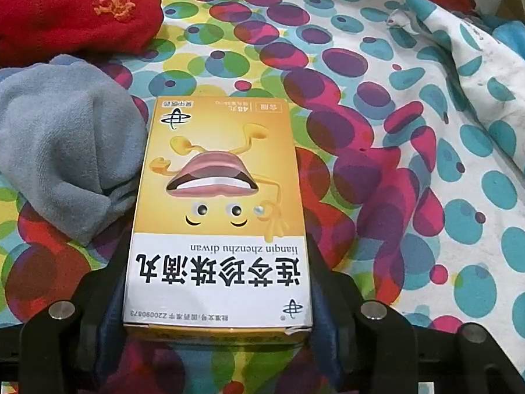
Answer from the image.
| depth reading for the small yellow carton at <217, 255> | 96 mm. |
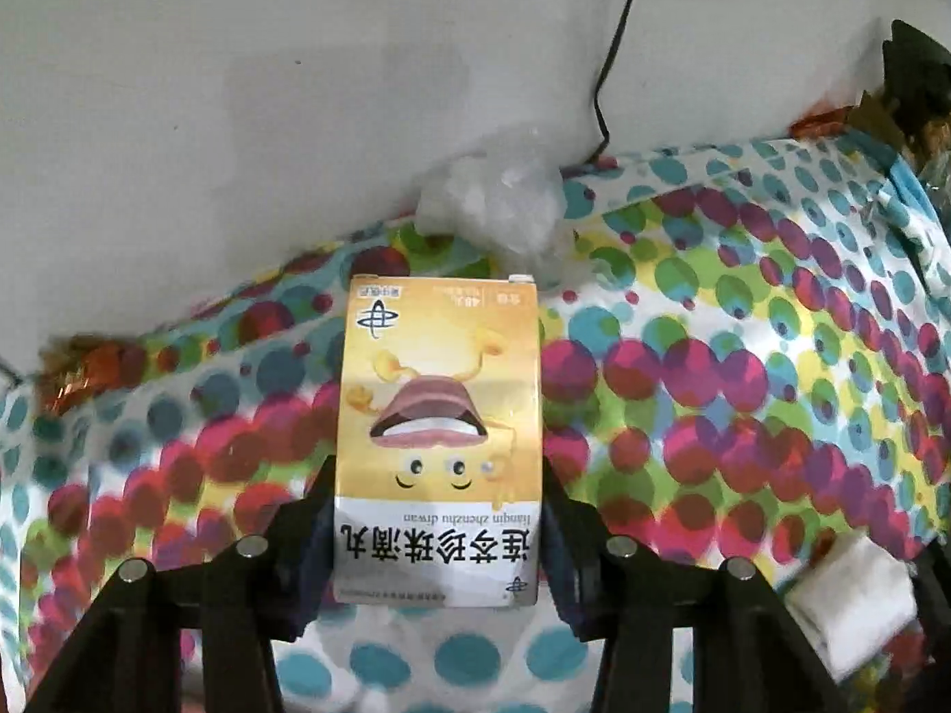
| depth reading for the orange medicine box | 103 mm. |
